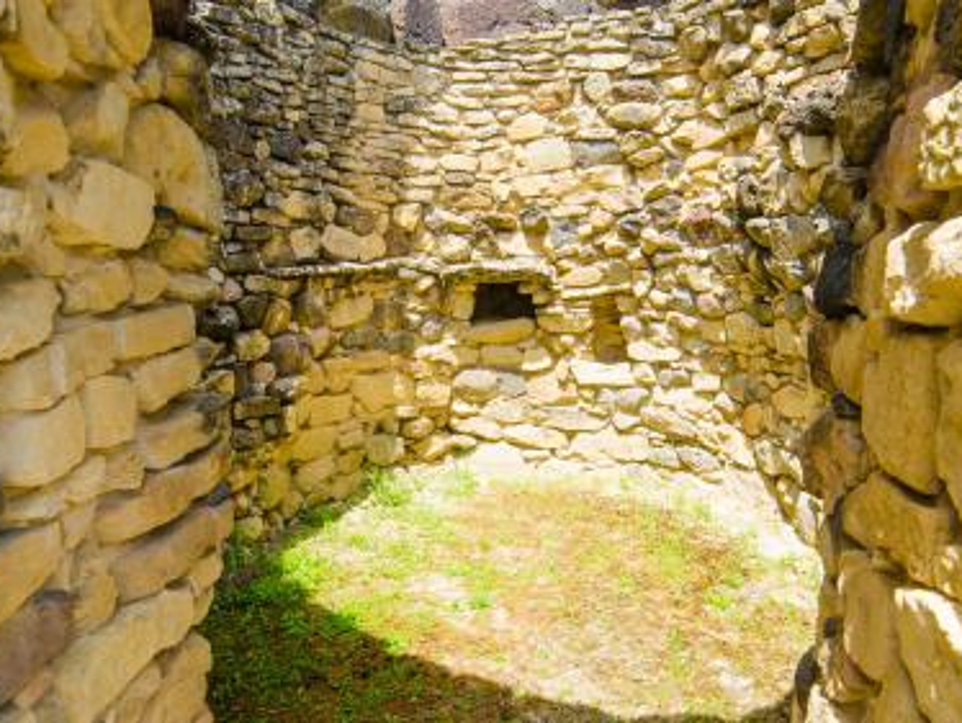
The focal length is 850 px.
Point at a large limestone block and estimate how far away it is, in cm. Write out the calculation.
Location: (904, 405)
Endpoints: (896, 330), (911, 487)
Size in the image = sqrt((911 - 896)^2 + (487 - 330)^2) = 158 px
Real size: about 25.0 cm
Depth = focal length * real size / size in the image = 850 * 25.0 / 158 = 134.5 cm
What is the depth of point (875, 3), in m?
1.593
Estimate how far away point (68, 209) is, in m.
1.400
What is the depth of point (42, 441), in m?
1.318
